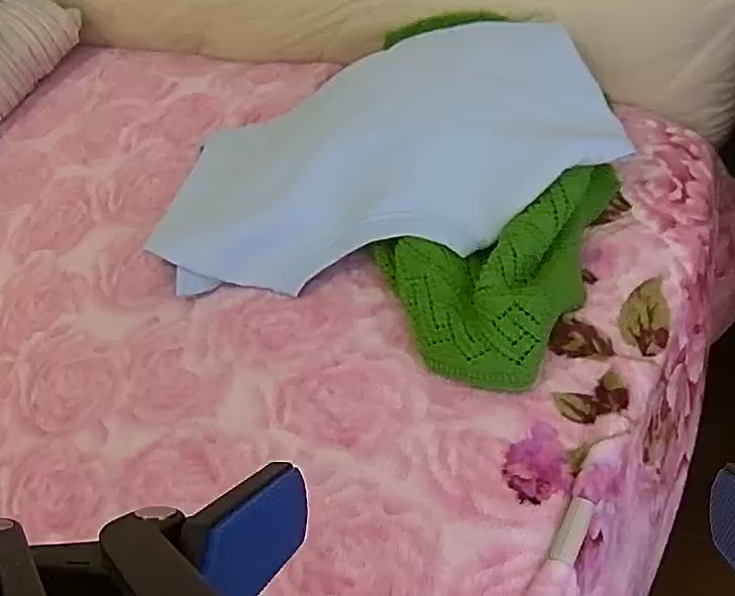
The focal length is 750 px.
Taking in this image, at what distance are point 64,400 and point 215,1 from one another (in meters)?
0.545

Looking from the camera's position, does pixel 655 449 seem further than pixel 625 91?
No

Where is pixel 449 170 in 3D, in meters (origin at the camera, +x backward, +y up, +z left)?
(-0.642, 0.109, -0.069)

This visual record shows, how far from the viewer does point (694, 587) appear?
88.9 centimetres

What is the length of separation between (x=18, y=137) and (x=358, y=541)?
2.612ft

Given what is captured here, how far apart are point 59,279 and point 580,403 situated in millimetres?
563

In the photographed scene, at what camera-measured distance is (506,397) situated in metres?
0.556

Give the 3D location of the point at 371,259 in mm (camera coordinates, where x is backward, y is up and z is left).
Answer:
(-683, 34, -3)

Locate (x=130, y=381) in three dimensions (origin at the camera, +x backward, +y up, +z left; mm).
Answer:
(-668, -74, 218)

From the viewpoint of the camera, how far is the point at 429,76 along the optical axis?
0.707 metres

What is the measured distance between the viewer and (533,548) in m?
0.480

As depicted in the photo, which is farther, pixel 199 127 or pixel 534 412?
pixel 199 127

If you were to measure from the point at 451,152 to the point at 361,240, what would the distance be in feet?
0.357

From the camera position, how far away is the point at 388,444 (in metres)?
0.560

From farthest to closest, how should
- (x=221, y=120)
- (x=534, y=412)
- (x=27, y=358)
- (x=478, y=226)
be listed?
(x=221, y=120), (x=27, y=358), (x=478, y=226), (x=534, y=412)

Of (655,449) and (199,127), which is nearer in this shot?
(655,449)

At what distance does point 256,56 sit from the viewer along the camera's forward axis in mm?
950

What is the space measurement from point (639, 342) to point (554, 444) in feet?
0.364

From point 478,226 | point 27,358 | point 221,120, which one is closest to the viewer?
point 478,226

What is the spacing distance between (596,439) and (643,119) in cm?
36.6

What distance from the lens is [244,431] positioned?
1.977 ft

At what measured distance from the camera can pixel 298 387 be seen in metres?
0.616

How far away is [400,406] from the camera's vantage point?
577 mm
